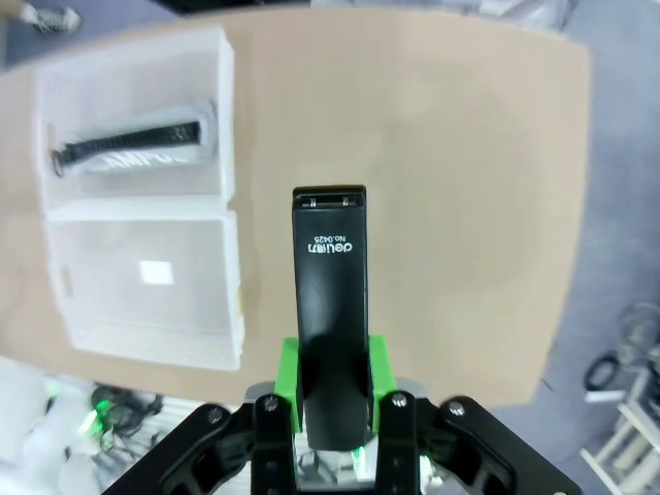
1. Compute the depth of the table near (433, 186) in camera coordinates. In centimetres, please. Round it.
approximately 47cm
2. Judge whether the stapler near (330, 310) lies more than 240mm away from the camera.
nope
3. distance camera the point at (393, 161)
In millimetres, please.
approximately 459mm
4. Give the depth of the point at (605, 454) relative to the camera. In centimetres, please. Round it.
approximately 163cm
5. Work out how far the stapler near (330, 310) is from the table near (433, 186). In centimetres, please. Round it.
approximately 38cm
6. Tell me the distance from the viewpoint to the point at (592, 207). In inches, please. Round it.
approximately 51in
